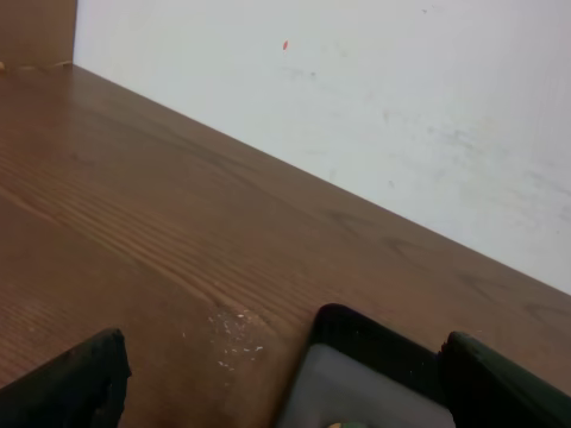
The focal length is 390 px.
Query: How much is the distance from the spot at (243, 152) to the spot at (251, 270) (centimetres)? Reply in plain English.
Result: The distance separating the spot at (243, 152) and the spot at (251, 270) is roughly 27.3 cm.
Query: Which one is deeper in the image, the spot at (426, 37) or the spot at (243, 152)? Reply in plain English.
Result: Ranking the spot at (243, 152) and the spot at (426, 37) by depth, the farther comes out as the spot at (243, 152).
Query: Where along the depth axis is the spot at (22, 221), counting from the camera (centimetres)? Reply in plain English.
Result: In camera coordinates, the spot at (22, 221) has a depth of 33.2 cm.
Query: Determine whether the spot at (521, 226) is positioned at a distance of less than 44 cm from the camera. Write 1 for yes and 0 for no.
Result: 0
Query: Is the spot at (251, 270) or is the spot at (176, 309) the farther one from the camera? Reply in plain English.
Result: Seen from the camera, of the spot at (251, 270) and the spot at (176, 309) the further one is the spot at (251, 270).
Query: Range to the spot at (7, 144) (centimetres)? Reply in plain English.
Result: Along the camera's viewing axis, the spot at (7, 144) is 41.9 cm out.
